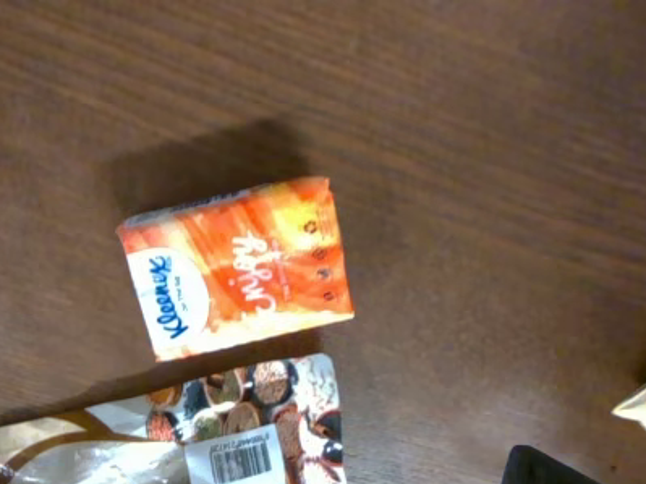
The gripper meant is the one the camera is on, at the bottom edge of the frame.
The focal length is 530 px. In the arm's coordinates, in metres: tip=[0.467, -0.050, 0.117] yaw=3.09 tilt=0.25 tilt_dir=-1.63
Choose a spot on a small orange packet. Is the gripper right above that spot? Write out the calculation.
Small orange packet: pixel (233, 253)
Spot straight below the gripper: (244, 334)
Error right in the image ≈ -0.003 m
Error up in the image ≈ 0.029 m
Image right, in the arm's axes = (cos(yaw), sin(yaw)) = (cos(3.09), sin(3.09)) = (-0.999, 0.052)
Image up, in the arm's axes = (-sin(yaw), cos(yaw)) = (-0.052, -0.999)
Move = error right · image right + error up · image up = -0.003 · (-0.999, 0.052) + 0.029 · (-0.052, -0.999) = (0.001, -0.029) m
Target = tip + move = (0.467, -0.050) + (0.001, -0.029) = (0.468, -0.079) m
Length of the move = √(0.001² + (-0.029)²) = 0.029 m
Lined up (within 0.02 m)? 0.029 ≥ 0.02, so no
